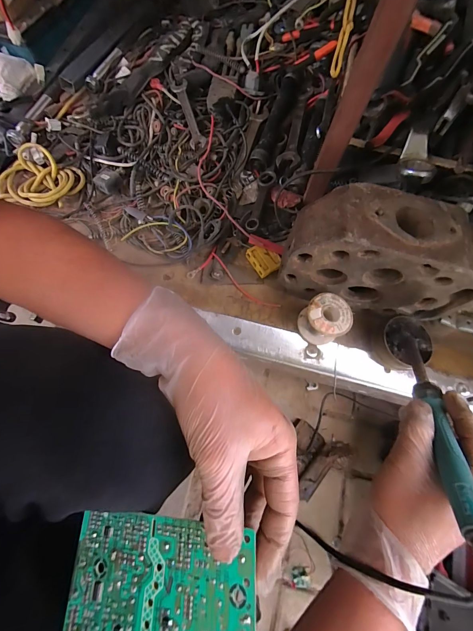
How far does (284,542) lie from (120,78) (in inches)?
26.39

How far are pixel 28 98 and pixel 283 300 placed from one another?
21.37 inches

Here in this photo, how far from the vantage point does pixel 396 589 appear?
0.732 feet

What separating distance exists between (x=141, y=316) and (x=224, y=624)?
181 millimetres

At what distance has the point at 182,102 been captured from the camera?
451mm

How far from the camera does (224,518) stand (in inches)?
7.35

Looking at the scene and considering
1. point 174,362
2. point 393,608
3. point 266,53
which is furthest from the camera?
point 266,53

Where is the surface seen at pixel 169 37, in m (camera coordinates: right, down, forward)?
(-0.125, -0.521, 0.474)

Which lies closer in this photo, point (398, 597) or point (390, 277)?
point (398, 597)

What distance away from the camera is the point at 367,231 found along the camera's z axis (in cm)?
27.4

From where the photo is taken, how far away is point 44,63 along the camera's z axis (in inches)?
17.77

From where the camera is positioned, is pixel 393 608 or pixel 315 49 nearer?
pixel 393 608

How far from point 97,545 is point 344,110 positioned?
0.43m

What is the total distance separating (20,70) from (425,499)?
2.579ft

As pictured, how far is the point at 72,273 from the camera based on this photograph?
220mm

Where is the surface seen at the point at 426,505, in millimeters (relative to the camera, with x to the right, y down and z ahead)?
(137, 132, 238)

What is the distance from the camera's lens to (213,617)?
0.19 m

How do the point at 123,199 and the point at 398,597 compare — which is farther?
the point at 123,199

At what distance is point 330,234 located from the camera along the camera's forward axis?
0.28 metres

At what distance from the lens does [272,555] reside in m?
0.19

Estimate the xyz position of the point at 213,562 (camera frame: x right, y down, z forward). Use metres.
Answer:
(-0.015, 0.143, 0.199)

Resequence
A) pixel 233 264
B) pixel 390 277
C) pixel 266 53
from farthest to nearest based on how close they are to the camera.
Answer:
pixel 266 53
pixel 233 264
pixel 390 277

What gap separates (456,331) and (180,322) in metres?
0.40
